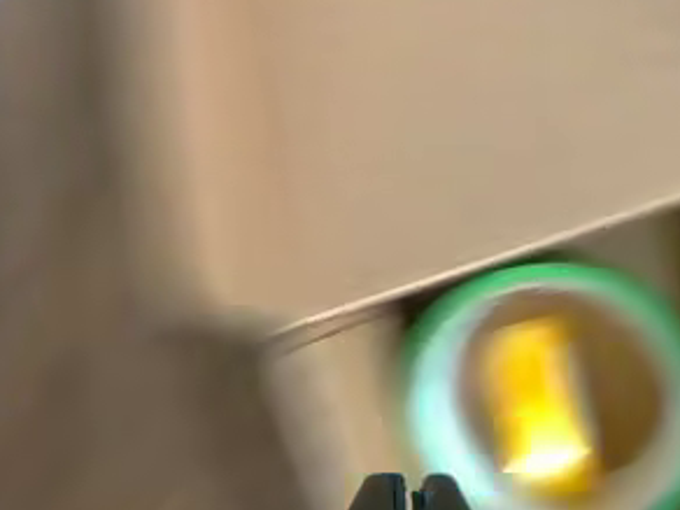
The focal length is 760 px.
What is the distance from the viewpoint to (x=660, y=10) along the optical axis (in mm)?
174

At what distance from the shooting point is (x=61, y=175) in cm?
35.9

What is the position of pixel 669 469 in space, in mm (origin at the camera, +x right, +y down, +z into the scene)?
(111, 72, 244)

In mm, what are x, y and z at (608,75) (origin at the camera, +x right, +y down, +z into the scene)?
(66, -44, 178)

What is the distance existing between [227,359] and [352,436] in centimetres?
12.2

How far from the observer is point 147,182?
34.1 cm

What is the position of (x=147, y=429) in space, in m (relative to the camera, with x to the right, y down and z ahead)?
(-0.084, 0.078, 0.348)

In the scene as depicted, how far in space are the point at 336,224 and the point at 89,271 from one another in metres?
0.187

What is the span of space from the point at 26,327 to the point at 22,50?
0.423 ft

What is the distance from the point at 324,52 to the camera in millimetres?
216

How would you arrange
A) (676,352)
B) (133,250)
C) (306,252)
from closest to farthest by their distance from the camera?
1. (306,252)
2. (676,352)
3. (133,250)

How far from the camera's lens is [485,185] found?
0.622ft

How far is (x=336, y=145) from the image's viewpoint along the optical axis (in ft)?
0.686

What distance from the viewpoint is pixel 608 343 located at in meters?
0.266

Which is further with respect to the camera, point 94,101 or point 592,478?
point 94,101

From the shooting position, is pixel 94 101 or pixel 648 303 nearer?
pixel 648 303

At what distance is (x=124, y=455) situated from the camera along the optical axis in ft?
1.163

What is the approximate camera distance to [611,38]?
0.179 meters

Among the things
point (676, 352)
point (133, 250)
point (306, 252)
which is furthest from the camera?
point (133, 250)

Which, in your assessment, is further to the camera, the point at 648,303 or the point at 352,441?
the point at 648,303

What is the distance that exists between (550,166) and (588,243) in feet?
0.315

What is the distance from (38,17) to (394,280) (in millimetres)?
250

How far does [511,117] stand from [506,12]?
29 millimetres
